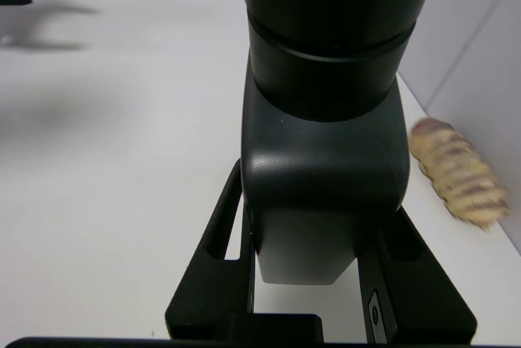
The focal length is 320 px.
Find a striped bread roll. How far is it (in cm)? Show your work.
Pixel: (460, 174)
Edge pixels: (418, 120), (495, 223)
Size in the image = √((495 - 418)² + (223 - 120)²) = 129 px
True size ≈ 16.2 cm
Depth = focal length · true size / size in the image = 320 · 16.2 / 129 = 40.2 cm
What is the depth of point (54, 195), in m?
0.314
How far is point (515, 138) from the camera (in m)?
0.375
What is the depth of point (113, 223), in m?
0.308
